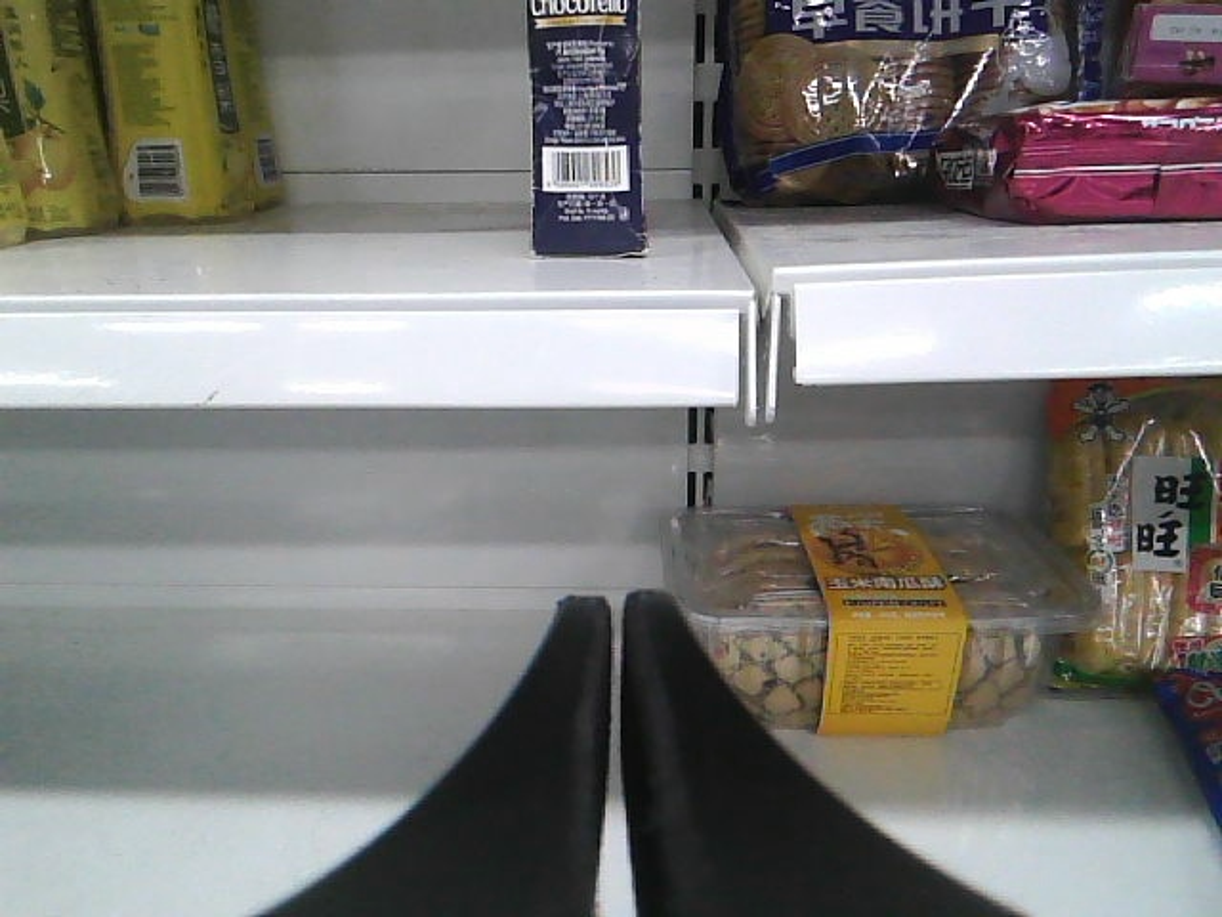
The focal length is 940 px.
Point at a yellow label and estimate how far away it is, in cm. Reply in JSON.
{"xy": [879, 612], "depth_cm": 50.8}
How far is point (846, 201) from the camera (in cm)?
50.0
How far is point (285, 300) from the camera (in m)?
0.285
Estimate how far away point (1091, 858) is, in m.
0.464
